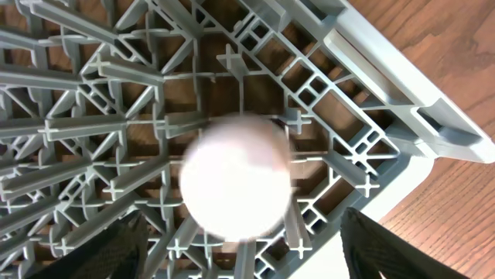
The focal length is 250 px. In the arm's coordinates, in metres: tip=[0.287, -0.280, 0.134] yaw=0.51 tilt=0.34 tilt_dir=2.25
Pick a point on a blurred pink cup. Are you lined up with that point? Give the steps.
Blurred pink cup: pixel (235, 178)
Where the gripper would land: (248, 201)
Error right in the picture ≈ -0.006 m
Error up in the picture ≈ 0.011 m
Picture right, in the arm's axes = (cos(yaw), sin(yaw)) = (cos(0.51), sin(0.51)) = (0.873, 0.488)
Picture up, in the arm's axes = (-sin(yaw), cos(yaw)) = (-0.488, 0.873)
Move = error right × picture right + error up × picture up = -0.006 × (0.873, 0.488) + 0.011 × (-0.488, 0.873) = (-0.011, 0.007) m
New position = tip + move = (0.287, -0.280) + (-0.011, 0.007) = (0.276, -0.273) m
Length of the move = √((-0.011)² + 0.007²) = 0.013 m
Lined up (within 0.02 m)? 0.013 < 0.02, so yes
